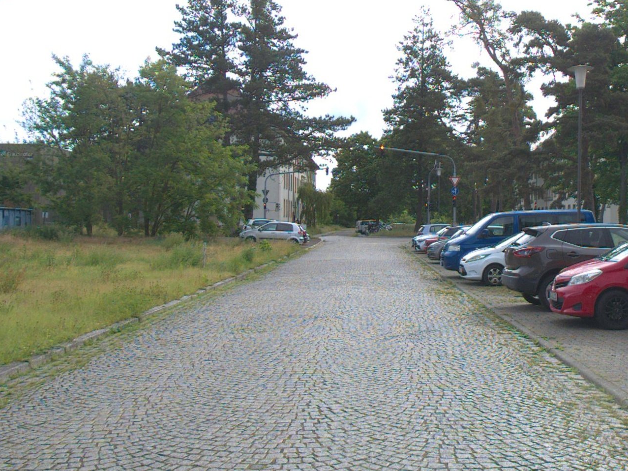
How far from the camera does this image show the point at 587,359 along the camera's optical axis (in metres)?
9.23

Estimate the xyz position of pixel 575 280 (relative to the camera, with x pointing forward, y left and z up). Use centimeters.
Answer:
(1233, -414, -68)

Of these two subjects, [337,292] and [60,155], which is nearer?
[337,292]

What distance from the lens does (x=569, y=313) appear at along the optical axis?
12217mm

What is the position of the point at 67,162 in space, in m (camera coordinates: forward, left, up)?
(46.66, 14.03, 3.96)

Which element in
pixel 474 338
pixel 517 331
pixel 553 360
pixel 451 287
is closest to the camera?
pixel 553 360

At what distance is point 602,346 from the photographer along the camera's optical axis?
1024cm

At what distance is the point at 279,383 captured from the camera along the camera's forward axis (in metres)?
7.74

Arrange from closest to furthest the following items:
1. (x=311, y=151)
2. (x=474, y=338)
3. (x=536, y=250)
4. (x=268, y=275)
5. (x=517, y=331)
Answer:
(x=474, y=338) < (x=517, y=331) < (x=536, y=250) < (x=268, y=275) < (x=311, y=151)

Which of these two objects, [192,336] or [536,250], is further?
[536,250]

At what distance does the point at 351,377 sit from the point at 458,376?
111cm

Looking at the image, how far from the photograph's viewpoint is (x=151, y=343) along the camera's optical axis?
1062 cm

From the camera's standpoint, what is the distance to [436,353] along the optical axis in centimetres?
932

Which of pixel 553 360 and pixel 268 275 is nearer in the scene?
pixel 553 360

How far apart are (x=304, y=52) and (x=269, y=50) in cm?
794

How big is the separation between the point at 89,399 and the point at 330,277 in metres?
15.6

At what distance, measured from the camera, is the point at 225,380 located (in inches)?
312

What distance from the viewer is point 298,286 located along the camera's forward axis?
19644mm

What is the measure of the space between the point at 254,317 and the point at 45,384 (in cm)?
522

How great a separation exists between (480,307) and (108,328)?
24.2 ft

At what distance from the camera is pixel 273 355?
9.39 metres

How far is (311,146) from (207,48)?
13.9 m

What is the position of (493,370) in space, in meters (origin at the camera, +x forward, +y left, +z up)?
(8.44, -1.93, -1.38)
